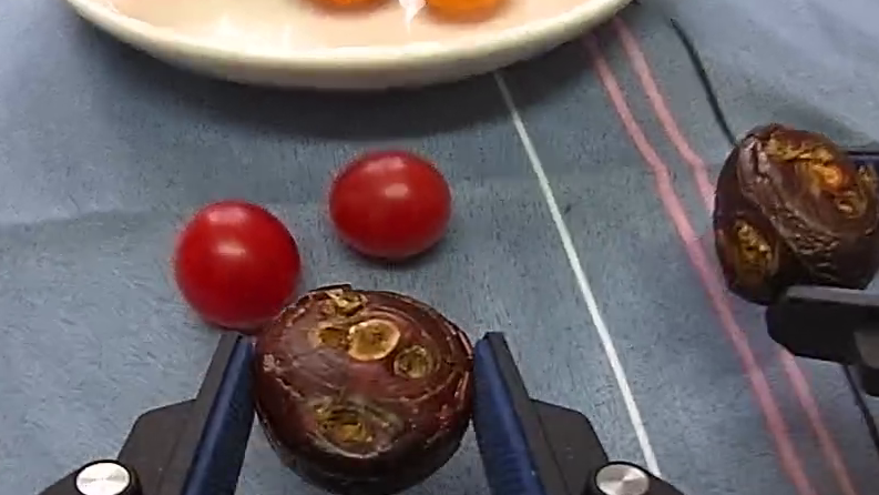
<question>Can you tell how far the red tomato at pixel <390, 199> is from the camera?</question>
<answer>164 mm.</answer>
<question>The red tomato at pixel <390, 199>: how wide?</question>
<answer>30 mm.</answer>
